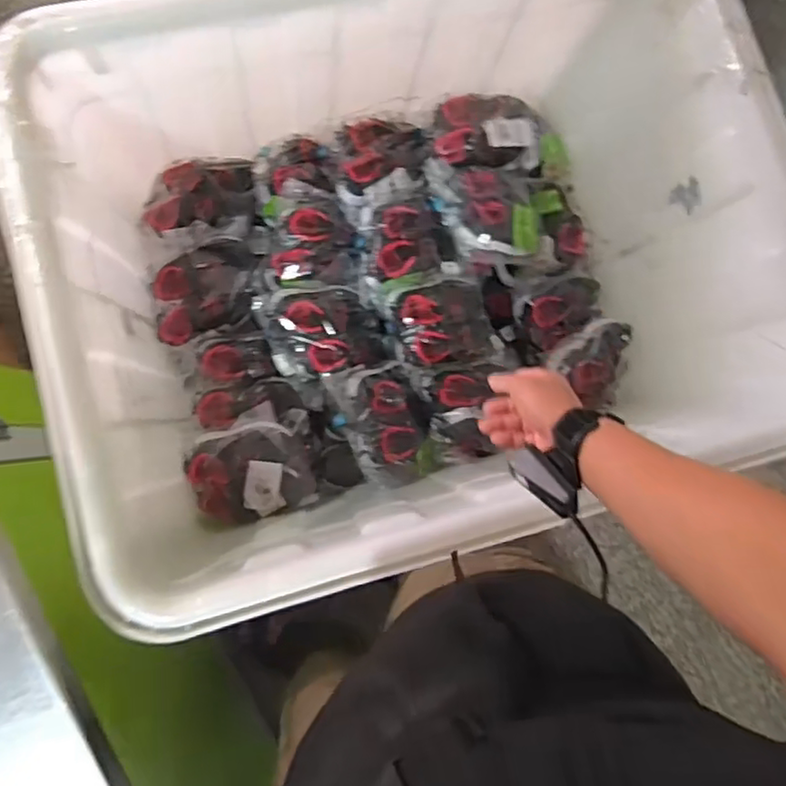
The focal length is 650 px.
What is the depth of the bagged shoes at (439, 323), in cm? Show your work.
Opposite edges: (388, 324), (490, 324)
Real size ≈ 17.2 cm
Size in the image = 490 - 388 = 102 px
Distance from the camera = focal length * real size / size in the image = 650 * 17.2 / 102 = 109.6 cm
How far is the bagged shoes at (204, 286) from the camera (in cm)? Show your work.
Opposite edges: (246, 245), (161, 342)
Real size ≈ 21.5 cm
Size in the image = sqrt((246 - 161)^2 + (342 - 245)^2) = 129 px
Distance from the camera = focal length * real size / size in the image = 650 * 21.5 / 129 = 108.3 cm
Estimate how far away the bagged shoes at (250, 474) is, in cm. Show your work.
Opposite edges: (189, 486), (309, 451)
Real size ≈ 19.5 cm
Size in the image = sqrt((309 - 189)^2 + (486 - 451)^2) = 125 px
Distance from the camera = focal length * real size / size in the image = 650 * 19.5 / 125 = 101.4 cm
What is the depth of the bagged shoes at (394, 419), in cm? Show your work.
Opposite edges: (363, 372), (411, 482)
Real size ≈ 19.6 cm
Size in the image = sqrt((411 - 363)^2 + (482 - 372)^2) = 120 px
Distance from the camera = focal length * real size / size in the image = 650 * 19.6 / 120 = 106.2 cm
